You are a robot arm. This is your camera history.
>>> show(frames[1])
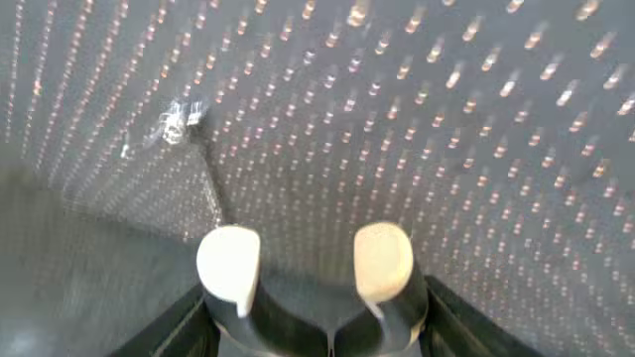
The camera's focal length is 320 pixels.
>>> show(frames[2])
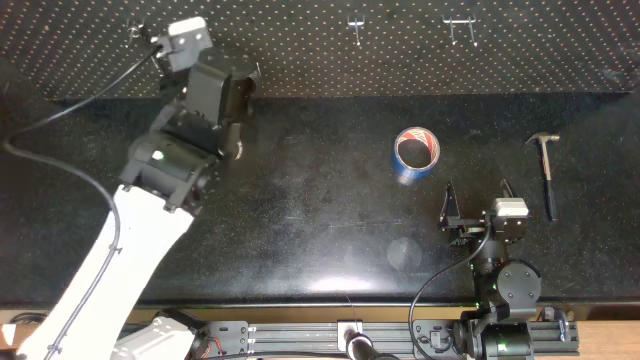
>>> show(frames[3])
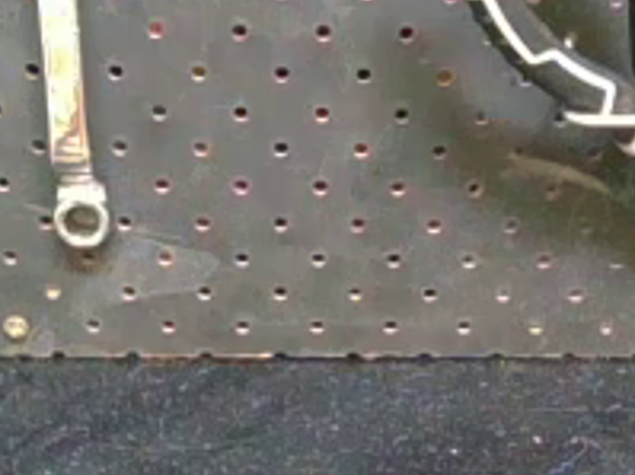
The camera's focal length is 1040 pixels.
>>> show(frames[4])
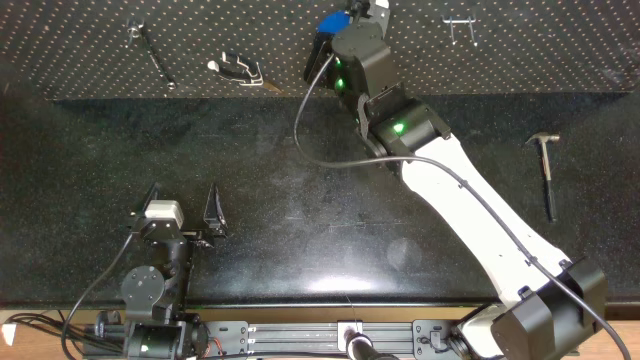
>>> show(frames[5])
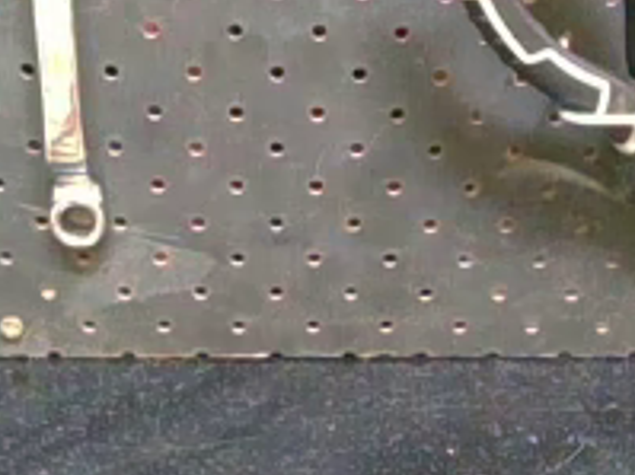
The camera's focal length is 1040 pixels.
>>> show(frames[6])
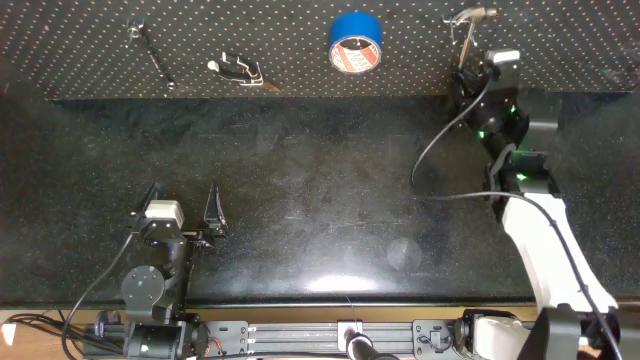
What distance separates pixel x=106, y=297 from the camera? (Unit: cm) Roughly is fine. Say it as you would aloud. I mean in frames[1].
twenty-seven centimetres
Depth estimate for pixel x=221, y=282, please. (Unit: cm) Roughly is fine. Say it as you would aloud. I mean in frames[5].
thirty-six centimetres
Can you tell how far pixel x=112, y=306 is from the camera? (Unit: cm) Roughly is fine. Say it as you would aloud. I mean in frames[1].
twenty-seven centimetres
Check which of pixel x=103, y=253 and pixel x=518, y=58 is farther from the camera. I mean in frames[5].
pixel x=103, y=253
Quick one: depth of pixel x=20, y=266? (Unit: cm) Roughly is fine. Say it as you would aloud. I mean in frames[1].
twenty-nine centimetres
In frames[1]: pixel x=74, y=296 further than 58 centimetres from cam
no
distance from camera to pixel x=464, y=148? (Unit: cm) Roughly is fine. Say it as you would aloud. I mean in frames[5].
thirty-four centimetres
